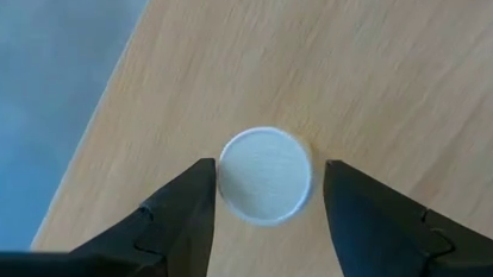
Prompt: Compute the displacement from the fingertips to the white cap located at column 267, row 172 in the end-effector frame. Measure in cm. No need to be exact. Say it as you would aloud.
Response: left zero centimetres, up one centimetre, back one centimetre

